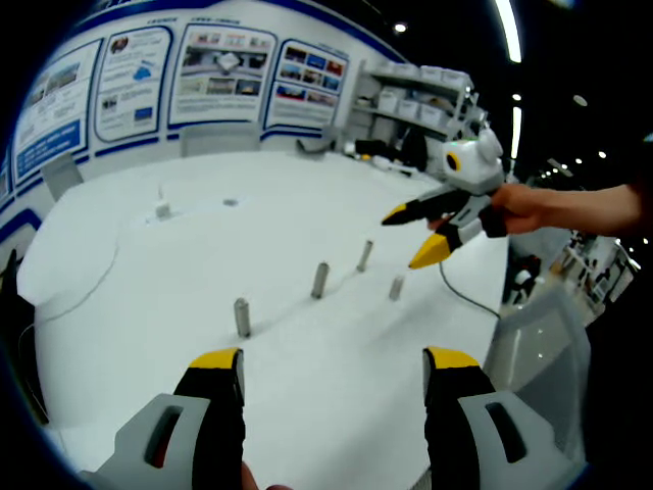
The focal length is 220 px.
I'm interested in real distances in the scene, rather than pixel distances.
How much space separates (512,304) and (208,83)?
2.75 metres

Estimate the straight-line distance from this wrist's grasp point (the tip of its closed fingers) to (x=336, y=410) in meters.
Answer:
0.12

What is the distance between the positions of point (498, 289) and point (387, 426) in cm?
45.7

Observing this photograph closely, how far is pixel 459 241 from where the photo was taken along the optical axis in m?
0.20

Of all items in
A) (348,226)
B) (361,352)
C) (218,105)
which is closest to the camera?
(361,352)

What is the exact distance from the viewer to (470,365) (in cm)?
7.4

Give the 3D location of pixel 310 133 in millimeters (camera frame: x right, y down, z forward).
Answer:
(-237, -1429, 2383)

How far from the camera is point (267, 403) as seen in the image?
0.17 m

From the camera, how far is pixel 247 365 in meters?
0.19

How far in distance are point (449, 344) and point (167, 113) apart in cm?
227.7

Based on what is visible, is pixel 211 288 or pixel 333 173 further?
pixel 333 173

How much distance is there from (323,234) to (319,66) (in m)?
2.49

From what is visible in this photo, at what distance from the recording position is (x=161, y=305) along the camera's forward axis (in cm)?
21.4

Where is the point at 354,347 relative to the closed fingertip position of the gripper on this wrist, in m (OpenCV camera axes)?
(0.026, 0.060, 0.129)

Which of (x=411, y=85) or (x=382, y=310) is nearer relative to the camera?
(x=382, y=310)

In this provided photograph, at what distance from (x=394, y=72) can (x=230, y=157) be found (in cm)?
251.2

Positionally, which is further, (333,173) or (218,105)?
(218,105)

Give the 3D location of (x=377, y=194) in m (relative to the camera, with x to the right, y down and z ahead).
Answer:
(0.172, -0.203, 0.766)

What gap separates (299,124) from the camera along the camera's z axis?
220.8 cm

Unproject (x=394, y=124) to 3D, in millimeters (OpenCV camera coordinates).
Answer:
(1042, -2039, 2985)

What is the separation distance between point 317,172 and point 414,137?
69.33 inches

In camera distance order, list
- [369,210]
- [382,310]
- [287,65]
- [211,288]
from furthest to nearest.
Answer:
[287,65] → [369,210] → [382,310] → [211,288]

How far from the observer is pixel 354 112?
2.58 metres

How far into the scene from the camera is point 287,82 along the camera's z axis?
1761 millimetres

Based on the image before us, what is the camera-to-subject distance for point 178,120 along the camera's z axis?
1318mm

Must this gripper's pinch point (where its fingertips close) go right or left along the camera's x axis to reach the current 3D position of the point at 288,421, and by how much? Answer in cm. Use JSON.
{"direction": "left", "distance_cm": 4.3}

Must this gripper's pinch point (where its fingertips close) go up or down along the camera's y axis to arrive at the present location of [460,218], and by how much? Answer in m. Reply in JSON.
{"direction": "up", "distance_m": 0.093}
